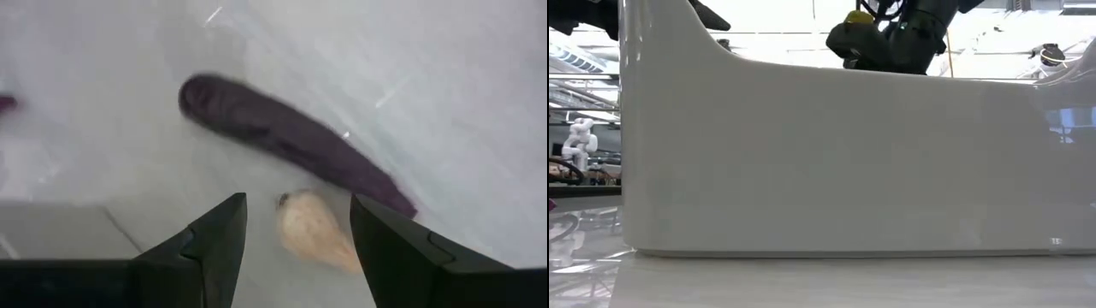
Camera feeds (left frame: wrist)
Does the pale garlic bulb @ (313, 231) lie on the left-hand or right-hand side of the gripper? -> Right.
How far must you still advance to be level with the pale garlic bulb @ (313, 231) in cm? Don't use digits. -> Three centimetres.
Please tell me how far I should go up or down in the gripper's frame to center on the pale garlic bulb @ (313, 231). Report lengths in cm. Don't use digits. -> Four centimetres down.
